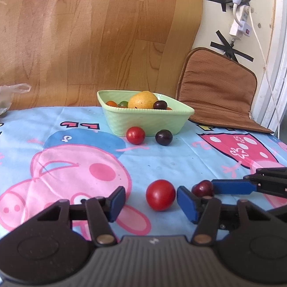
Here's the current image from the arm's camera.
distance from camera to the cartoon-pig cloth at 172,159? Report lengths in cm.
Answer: 23.2
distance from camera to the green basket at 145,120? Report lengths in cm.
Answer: 25.8
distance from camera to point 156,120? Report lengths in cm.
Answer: 26.3
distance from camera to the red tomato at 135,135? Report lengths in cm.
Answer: 24.5
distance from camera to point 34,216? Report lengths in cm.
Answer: 6.6
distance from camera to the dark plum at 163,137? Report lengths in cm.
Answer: 25.4
